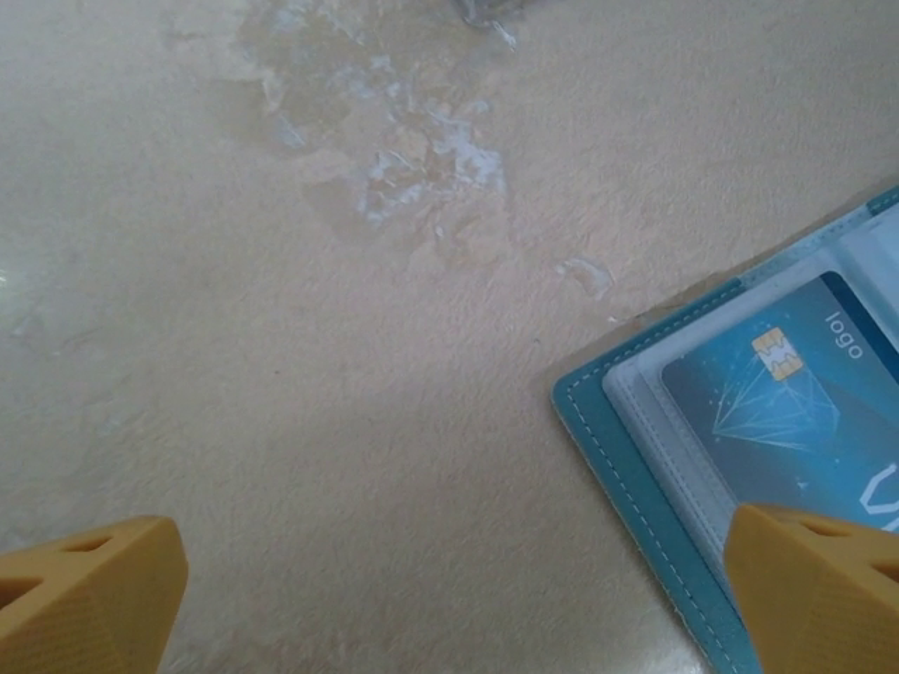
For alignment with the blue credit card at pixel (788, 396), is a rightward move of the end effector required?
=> yep
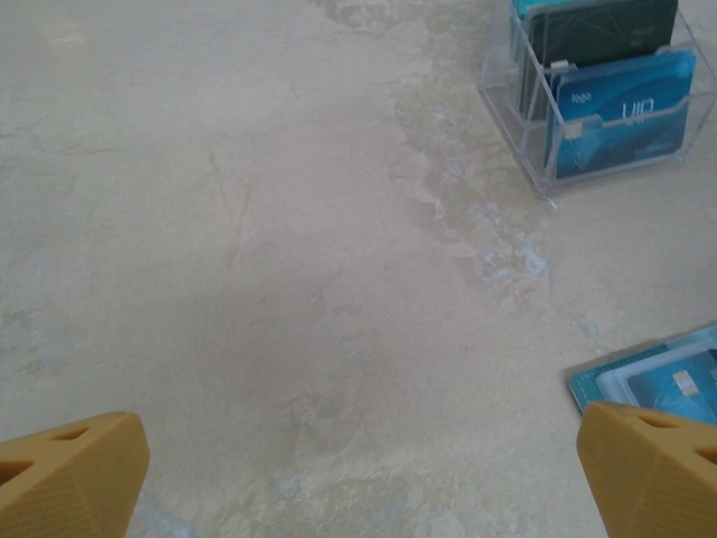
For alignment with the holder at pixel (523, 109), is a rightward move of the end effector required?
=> yep
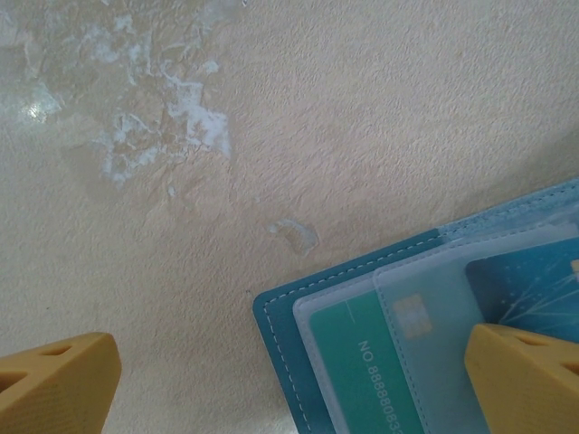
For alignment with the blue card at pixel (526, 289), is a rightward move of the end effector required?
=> yep
